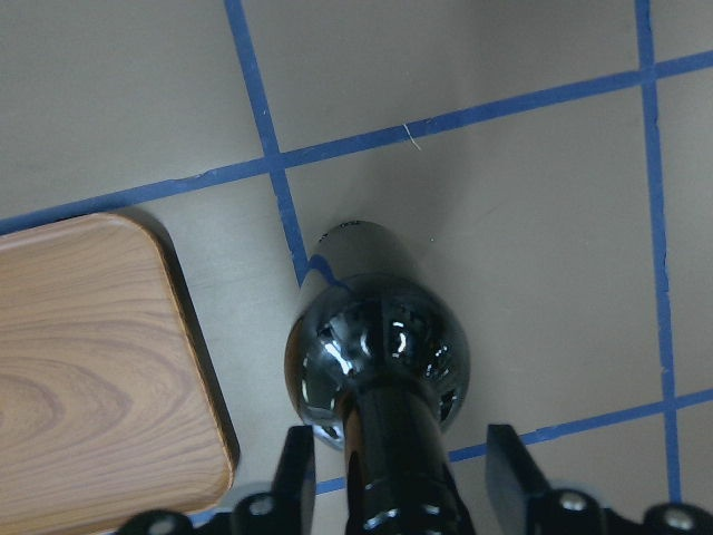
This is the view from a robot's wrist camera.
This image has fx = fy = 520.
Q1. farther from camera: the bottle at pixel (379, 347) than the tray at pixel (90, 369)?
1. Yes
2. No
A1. 2.

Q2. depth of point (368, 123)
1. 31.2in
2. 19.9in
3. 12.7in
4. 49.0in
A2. 3.

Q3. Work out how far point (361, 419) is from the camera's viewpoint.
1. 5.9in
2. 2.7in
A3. 1.

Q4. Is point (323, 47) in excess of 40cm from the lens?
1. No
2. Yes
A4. 1.

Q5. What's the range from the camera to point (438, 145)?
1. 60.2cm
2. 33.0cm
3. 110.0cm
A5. 2.

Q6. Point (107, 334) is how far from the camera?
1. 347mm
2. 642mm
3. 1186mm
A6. 1.

